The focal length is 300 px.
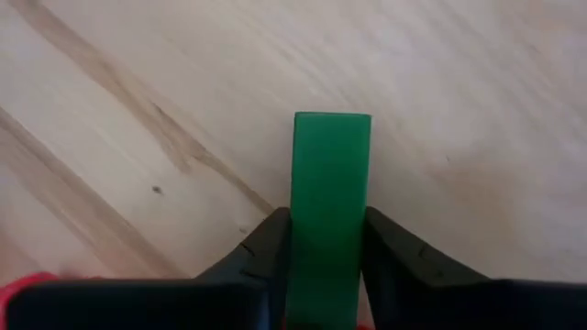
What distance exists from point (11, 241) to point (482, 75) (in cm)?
20.4

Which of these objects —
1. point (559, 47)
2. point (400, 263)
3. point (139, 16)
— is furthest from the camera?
point (139, 16)

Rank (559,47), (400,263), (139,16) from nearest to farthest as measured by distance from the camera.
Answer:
(400,263) → (559,47) → (139,16)

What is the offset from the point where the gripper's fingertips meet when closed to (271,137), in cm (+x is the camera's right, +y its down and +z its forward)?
(-2.0, -2.9, 0.1)

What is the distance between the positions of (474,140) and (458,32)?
3.6 cm

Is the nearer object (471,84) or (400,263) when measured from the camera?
(400,263)

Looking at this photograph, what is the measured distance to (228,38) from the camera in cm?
10.9

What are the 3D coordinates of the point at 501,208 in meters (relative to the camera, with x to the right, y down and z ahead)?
(0.069, 0.014, 0.099)

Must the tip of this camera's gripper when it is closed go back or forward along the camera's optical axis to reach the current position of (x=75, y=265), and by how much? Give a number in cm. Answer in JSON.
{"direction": "forward", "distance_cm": 2.1}

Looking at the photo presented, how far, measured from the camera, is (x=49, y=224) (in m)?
0.13

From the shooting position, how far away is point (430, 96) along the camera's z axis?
10.0 centimetres

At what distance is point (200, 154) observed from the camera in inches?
4.52

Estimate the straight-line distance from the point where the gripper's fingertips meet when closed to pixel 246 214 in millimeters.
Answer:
30

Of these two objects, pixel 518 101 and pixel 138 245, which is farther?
pixel 138 245

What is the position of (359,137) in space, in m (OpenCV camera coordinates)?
(0.019, -0.009, 0.089)

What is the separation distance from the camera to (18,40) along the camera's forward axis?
12.3 cm

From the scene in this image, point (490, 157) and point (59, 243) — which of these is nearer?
point (490, 157)

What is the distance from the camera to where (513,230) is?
100 mm

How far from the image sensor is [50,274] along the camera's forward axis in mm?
131

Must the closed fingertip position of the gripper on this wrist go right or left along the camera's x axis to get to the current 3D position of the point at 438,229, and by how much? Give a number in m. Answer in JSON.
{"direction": "right", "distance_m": 0.039}

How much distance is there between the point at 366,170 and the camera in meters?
0.09

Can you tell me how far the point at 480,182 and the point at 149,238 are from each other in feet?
0.42

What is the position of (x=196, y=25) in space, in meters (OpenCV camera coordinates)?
(-0.037, -0.053, 0.110)

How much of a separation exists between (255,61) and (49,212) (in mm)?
112

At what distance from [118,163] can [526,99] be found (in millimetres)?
151

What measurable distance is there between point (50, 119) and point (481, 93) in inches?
6.56

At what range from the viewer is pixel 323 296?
9.2cm
